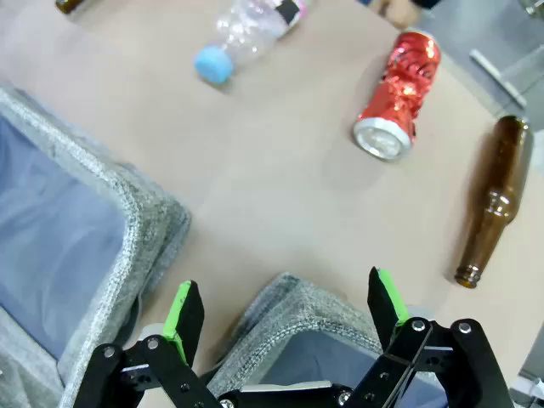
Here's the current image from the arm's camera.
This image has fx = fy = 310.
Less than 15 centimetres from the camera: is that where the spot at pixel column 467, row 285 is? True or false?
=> False.
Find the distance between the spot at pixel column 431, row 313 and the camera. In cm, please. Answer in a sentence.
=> It's about 26 centimetres away.
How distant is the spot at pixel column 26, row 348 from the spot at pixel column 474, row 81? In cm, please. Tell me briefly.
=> approx 196 centimetres
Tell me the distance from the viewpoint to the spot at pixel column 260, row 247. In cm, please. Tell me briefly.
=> 25 centimetres from the camera.
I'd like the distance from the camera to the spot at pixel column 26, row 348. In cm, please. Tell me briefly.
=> Roughly 20 centimetres from the viewpoint.
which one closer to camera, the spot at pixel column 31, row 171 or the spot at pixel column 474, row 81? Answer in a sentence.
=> That would be the spot at pixel column 31, row 171.
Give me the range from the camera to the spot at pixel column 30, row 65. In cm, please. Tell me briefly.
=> 24 centimetres, roughly.
